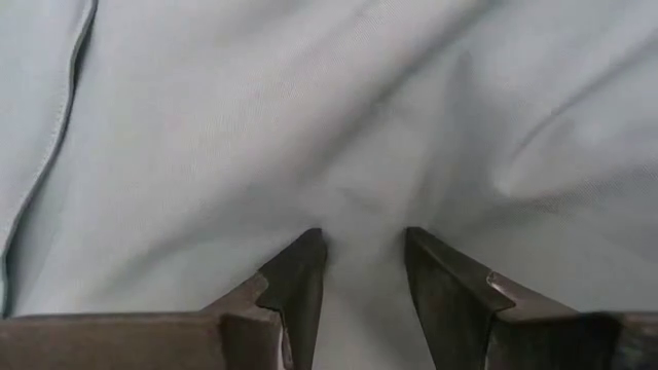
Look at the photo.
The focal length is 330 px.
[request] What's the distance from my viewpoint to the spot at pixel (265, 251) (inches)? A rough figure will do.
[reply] 4
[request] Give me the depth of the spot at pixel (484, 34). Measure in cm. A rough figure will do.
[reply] 10
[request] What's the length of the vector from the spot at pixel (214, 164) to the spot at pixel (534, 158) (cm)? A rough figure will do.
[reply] 10
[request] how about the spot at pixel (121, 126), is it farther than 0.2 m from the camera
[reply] No
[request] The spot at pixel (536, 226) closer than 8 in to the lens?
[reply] Yes
